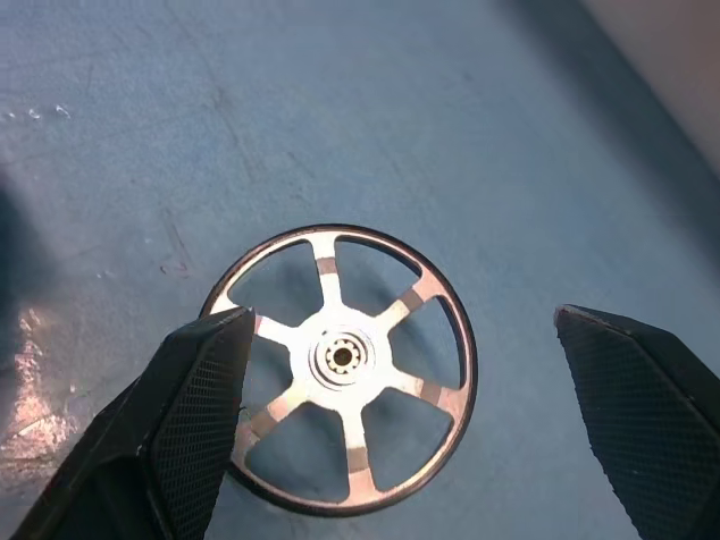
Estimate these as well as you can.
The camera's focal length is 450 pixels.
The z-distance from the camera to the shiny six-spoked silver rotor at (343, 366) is 12 cm.
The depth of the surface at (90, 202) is 16 cm.
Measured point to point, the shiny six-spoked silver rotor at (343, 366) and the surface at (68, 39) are 18 cm apart.
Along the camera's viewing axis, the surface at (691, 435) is 6 cm out.
